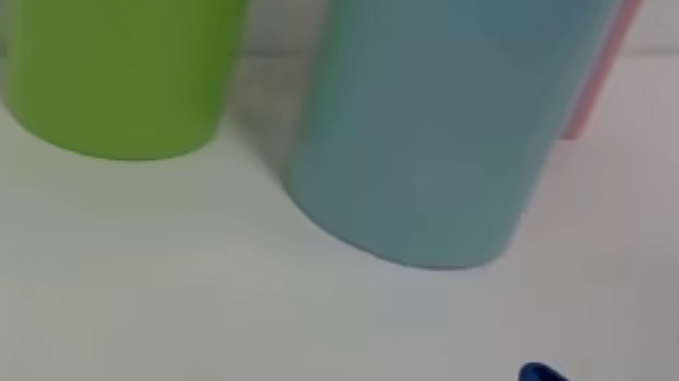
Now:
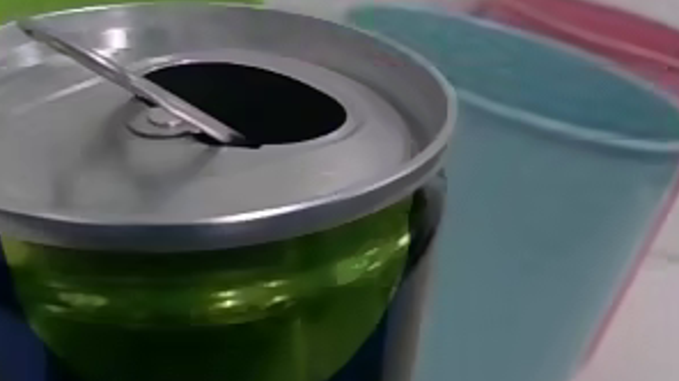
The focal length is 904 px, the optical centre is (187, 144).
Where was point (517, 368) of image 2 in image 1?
[525, 104]
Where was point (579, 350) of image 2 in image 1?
[573, 89]
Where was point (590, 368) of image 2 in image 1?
[579, 134]
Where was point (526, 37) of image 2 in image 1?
out of view
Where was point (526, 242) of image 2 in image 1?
out of view
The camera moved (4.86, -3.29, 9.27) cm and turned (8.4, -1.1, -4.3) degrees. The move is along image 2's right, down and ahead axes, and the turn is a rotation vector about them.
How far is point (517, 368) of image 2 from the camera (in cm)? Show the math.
Match in image 1: (525, 104)
Lens distortion: small
With the camera's turn undone = (525, 104) rotated by (-8.4, 1.1, 4.3) degrees = (544, 264)
Shift in y = 264 - 368 = -104 px
Pixels from centre = 264 - 144 = 120 px
Depth = (focal length × move down - pixels from centre × move ahead) / shift = (904 × (-3.29) - 120 × 9.27) / (-104) = (-2974.16 - 1112.4) / (-104) = -4086.56 / (-104) = 39.3 cm
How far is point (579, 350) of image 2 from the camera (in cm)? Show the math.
Match in image 1: (573, 89)
Lens distortion: small
With the camera's turn undone = (573, 89) rotated by (-8.4, 1.1, 4.3) degrees = (593, 252)
Shift in y = 252 - 350 = -98 px
Pixels from centre = 252 - 144 = 108 px
Depth = (focal length × move down - pixels from centre × move ahead) / shift = (904 × (-3.29) - 108 × 9.27) / (-98) = (-2974.16 - 1001.16) / (-98) = -3975.32 / (-98) = 40.6 cm
